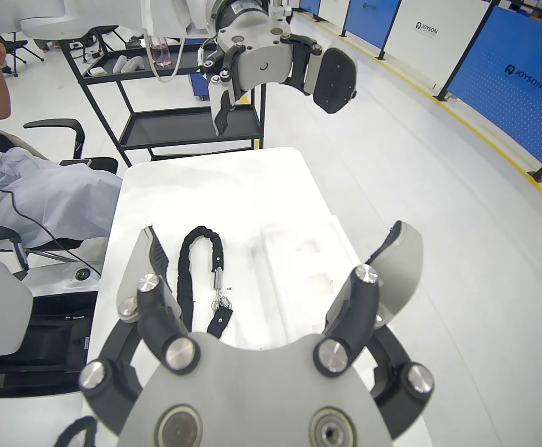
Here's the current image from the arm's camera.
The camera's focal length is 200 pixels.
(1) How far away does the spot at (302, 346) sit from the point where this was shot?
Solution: 6.1cm
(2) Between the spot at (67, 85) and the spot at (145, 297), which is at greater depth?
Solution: the spot at (67, 85)
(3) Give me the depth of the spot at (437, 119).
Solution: 216.3cm
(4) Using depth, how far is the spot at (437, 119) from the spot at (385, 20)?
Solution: 198.3cm
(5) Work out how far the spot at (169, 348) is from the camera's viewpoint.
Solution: 5.9cm
